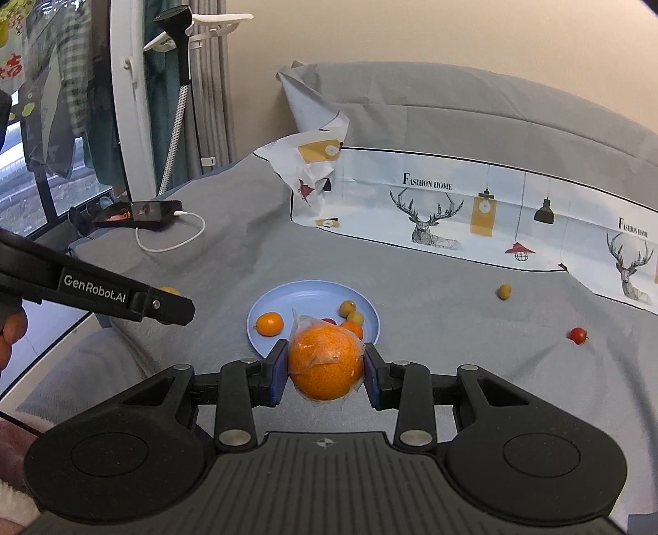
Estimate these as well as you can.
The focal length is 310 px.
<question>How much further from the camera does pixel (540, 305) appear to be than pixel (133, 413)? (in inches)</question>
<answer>Pixel (540, 305) is farther by 16.9 inches.</answer>
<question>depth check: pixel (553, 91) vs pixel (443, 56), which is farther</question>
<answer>Pixel (443, 56) is further.</answer>
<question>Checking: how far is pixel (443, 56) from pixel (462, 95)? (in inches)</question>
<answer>8.1 inches or so.</answer>
